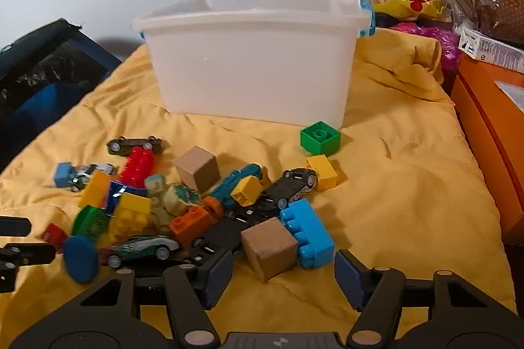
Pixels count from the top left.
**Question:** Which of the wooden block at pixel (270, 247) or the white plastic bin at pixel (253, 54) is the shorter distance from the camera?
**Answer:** the wooden block

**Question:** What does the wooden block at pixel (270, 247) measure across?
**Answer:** 3.5 cm

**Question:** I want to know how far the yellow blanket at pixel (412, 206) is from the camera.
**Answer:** 24.0 cm

